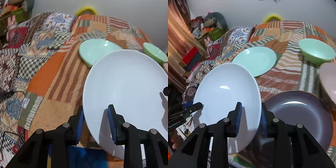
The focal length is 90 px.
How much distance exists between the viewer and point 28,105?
0.607 ft

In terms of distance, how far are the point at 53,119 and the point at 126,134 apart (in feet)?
0.498

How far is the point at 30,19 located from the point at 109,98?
843 mm

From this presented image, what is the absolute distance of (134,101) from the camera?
13.4cm

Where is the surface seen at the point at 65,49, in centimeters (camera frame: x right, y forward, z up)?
(-7.0, 31.8, 12.5)

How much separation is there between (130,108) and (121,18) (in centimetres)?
161.4

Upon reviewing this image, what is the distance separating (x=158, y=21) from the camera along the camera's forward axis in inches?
40.60

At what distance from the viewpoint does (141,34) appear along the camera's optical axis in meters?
0.579

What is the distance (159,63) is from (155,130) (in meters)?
0.361

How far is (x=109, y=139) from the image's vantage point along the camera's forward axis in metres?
0.097

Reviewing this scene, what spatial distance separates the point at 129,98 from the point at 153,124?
0.068 meters

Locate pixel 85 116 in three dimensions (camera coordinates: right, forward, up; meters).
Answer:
(0.001, 0.106, -0.038)

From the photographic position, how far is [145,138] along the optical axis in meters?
0.055

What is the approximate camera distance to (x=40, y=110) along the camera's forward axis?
0.183m

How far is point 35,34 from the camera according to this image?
488 millimetres

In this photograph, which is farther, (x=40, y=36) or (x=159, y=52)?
(x=40, y=36)

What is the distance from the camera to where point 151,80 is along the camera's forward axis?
146 mm

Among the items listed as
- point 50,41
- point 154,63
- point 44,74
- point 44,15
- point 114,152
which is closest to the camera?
point 114,152

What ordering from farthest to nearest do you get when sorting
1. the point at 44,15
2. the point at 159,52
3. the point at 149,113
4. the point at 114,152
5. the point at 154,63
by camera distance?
the point at 44,15 → the point at 159,52 → the point at 154,63 → the point at 149,113 → the point at 114,152

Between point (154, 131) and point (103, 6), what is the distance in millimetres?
1560

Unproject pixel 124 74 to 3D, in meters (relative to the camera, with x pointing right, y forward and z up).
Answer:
(0.069, 0.148, 0.016)

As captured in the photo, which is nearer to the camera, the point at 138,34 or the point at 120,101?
the point at 120,101

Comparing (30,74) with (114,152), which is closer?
(114,152)
